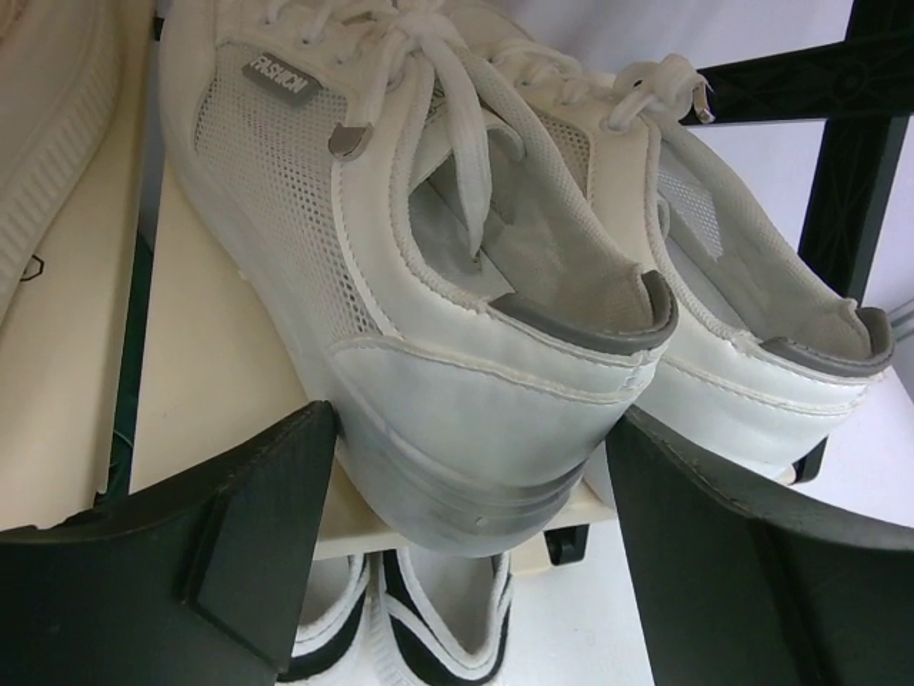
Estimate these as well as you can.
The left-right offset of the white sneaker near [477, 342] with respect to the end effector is 0.002 m right.
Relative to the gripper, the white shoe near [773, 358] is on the right.
